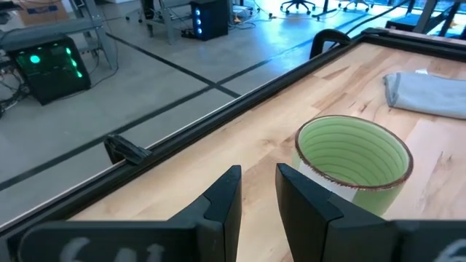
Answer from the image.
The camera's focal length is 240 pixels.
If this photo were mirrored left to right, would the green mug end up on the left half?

yes

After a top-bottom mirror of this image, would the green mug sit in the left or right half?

right

